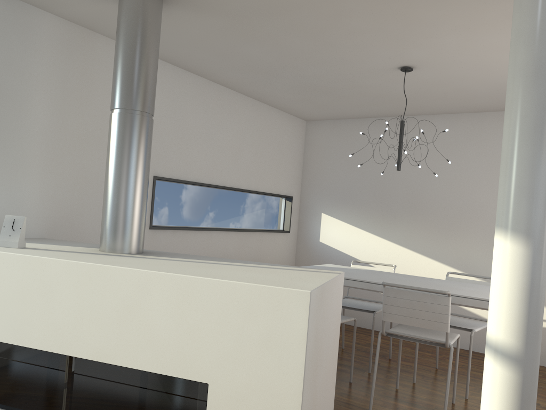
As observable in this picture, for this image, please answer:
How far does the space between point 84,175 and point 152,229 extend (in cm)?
71

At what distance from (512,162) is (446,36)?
1.62 metres

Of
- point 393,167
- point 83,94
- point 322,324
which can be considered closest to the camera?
point 322,324

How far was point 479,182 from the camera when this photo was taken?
4365 millimetres

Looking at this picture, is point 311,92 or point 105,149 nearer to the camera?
point 105,149

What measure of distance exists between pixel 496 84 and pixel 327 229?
90.0 inches

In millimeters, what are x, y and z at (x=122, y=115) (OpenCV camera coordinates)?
(-749, -510, 2359)

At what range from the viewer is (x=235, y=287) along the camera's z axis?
1728 mm

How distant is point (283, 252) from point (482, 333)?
211 centimetres

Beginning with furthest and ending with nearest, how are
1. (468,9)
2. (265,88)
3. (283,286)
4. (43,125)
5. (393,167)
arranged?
(393,167), (265,88), (43,125), (468,9), (283,286)

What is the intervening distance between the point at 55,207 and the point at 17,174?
302 millimetres

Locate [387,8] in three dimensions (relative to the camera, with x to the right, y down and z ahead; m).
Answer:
(0.59, -1.07, 2.42)

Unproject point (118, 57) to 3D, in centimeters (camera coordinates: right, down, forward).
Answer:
(-78, -80, 238)

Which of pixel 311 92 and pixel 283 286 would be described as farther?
pixel 311 92

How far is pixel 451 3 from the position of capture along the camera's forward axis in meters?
2.32

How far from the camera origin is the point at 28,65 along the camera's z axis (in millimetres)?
2755

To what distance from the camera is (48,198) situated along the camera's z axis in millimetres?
2914

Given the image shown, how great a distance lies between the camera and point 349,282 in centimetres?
308

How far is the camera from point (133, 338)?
185cm

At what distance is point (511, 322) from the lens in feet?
4.49

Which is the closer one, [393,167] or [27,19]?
[27,19]

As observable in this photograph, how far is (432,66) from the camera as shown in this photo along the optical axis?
3.25 meters

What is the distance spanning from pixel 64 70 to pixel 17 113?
1.38 ft
